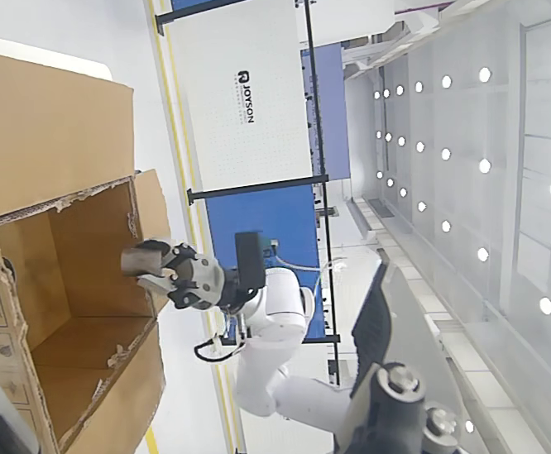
[request] Does the camera see the spot at pixel column 514, row 135 at a greater distance than the spot at pixel column 198, row 289? Return JSON.
[reply] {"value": true}
[request] Checking: how far is the spot at pixel column 222, row 395 from my camera right now (meters)? Return JSON.
[reply] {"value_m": 3.8}
[request] how far away is the spot at pixel column 195, row 94 from the camera in this shot
Use meters. Return JSON.
[reply] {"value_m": 3.1}
[request] If I'm looking through this camera, how far away is the spot at pixel column 419, row 240 (meters)? Return JSON.
[reply] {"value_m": 7.6}
